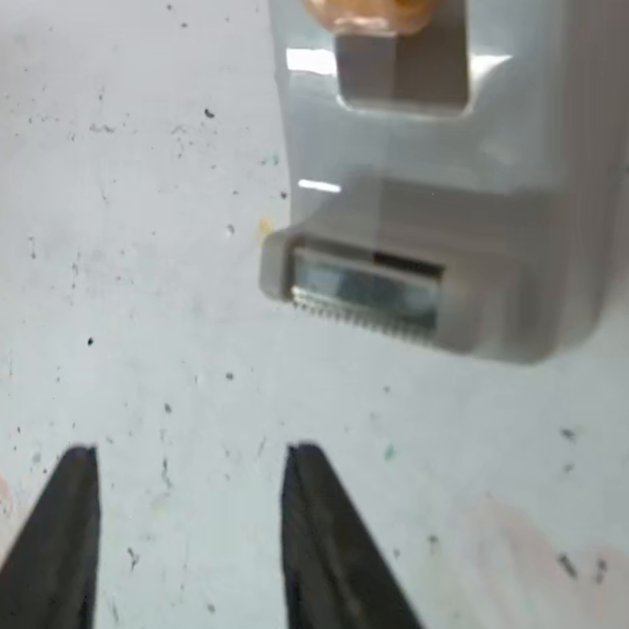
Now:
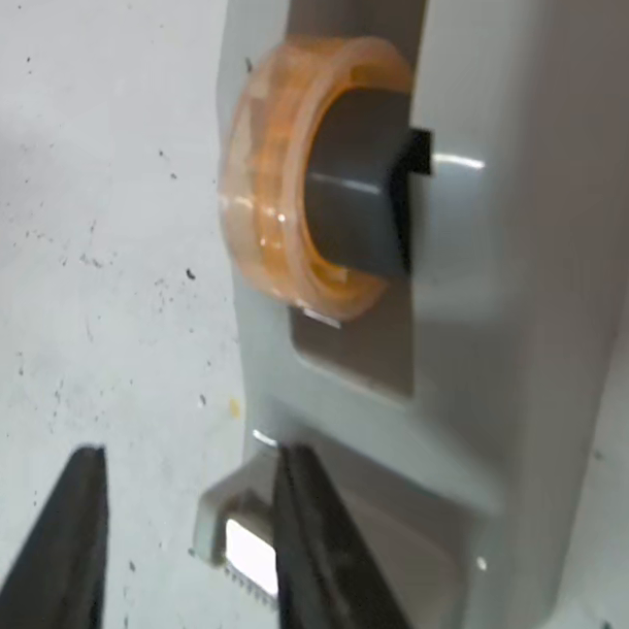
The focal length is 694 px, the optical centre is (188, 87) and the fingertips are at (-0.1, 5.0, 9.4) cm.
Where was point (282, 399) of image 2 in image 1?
[335, 158]
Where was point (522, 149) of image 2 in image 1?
out of view
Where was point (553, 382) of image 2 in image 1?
[596, 68]
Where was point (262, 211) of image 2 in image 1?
out of view
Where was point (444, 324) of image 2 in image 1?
[500, 11]
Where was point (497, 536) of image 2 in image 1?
[556, 217]
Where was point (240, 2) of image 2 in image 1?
out of view
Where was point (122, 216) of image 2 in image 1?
[131, 77]
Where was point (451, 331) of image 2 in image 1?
[506, 16]
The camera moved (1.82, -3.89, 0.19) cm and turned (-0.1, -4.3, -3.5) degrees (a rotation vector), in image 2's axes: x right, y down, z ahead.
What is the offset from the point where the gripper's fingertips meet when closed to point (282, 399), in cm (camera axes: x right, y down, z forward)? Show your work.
In image 1: (335, 158)
Lens distortion: small
Without the rotation = (335, 158) rotated by (0.1, 4.3, 3.5) degrees = (386, 169)
Shift in y = 169 − 399 = -230 px
Pixels from centre = 169 − 87 = 82 px
Depth = (focal length × move down − pixels from centre × move ahead) / shift = (694 × (-3.89) − 82 × 0.19) / (-230) = (-2699.66 − 15.58) / (-230) = -2715.24 / (-230) = 11.8 cm
Right of the camera ≈ 1.6 cm
Down from the camera ≈ 5.0 cm
From the fingertips = (right, down, depth) − fingertips = (1.6, 5.0, 11.8) − (-0.1, 5.0, 9.4) = (1.7, 0.0, 2.4) cm
Between the fingers? no
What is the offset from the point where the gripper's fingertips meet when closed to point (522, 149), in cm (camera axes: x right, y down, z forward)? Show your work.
In image 1: out of view, so can't triangulate
Depth ≈ 8.6 cm
Right of the camera = (x − centre x) × depth / focal length = (522 − 188) × 8.6 / 694 = 4.1 cm
Down from the camera = (y − centre y) × depth / focal length = (149 − 87) × 8.6 / 694 = 0.8 cm
From the fingertips = (right, down, depth) − fingertips = (4.1, 0.8, 8.6) − (-0.1, 5.0, 9.4) = (4.2, -4.2, -0.8) cm
Between the fingers? no
